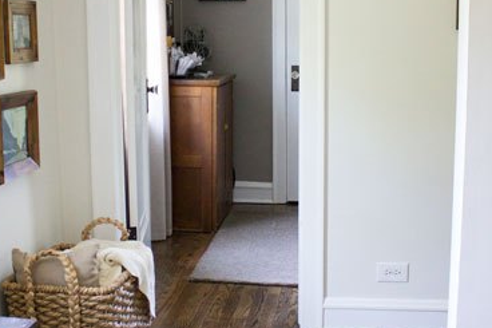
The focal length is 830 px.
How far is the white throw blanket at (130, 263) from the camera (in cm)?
300.2
